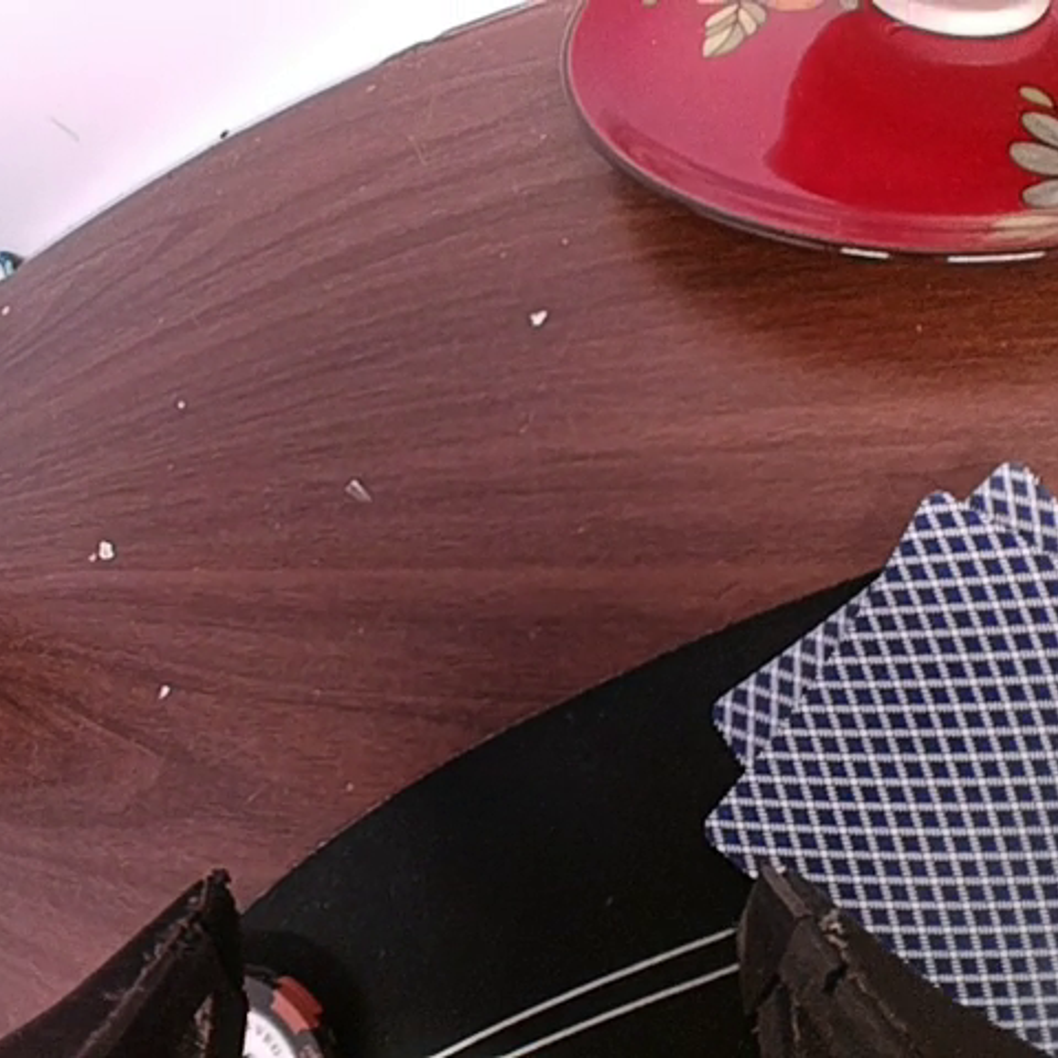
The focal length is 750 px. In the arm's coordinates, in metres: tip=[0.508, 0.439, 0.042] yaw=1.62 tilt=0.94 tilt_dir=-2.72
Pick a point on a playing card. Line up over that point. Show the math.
Playing card: at (973, 772)
Spot straight below the gripper: (554, 912)
Gap right in the picture ≈ 0.065 m
Gap up in the picture ≈ 0.015 m
Picture right, in the arm's axes = (cos(yaw), sin(yaw)) = (cos(1.62), sin(1.62)) = (-0.049, 0.999)
Picture up, in the arm's axes = (-sin(yaw), cos(yaw)) = (-0.999, -0.049)
Move = gap right × picture right + gap up × picture up = 0.065 × (-0.049, 0.999) + 0.015 × (-0.999, -0.049) = (-0.018, 0.064) m
Goal = tip + move = (0.508, 0.439) + (-0.018, 0.064) = (0.490, 0.503) m
Distance to move = √((-0.018)² + 0.064²) = 0.066 m
Lined up to begin with (within 0.02 m)? 0.066 ≥ 0.02, so no
